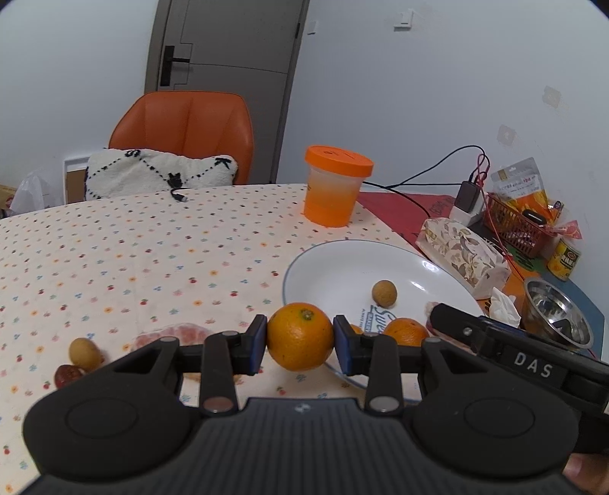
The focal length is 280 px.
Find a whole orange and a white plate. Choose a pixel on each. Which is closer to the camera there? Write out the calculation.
Whole orange: at (300, 336), depth ≈ 13.1 cm
White plate: at (343, 263), depth ≈ 29.9 cm
Depths: 13.1 < 29.9
Closer to the camera: whole orange
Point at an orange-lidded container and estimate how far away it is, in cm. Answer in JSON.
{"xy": [335, 189], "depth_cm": 38.7}
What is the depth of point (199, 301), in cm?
24.5
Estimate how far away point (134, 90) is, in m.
1.11
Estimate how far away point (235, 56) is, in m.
1.26
